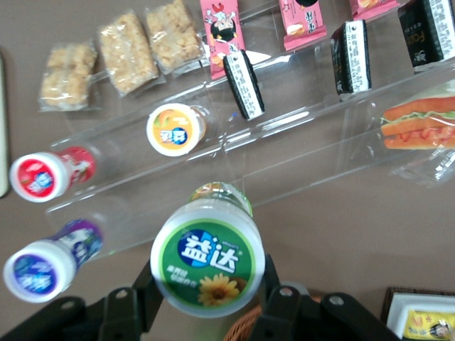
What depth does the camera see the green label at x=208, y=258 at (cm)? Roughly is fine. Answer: 13
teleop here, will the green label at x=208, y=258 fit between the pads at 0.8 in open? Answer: No
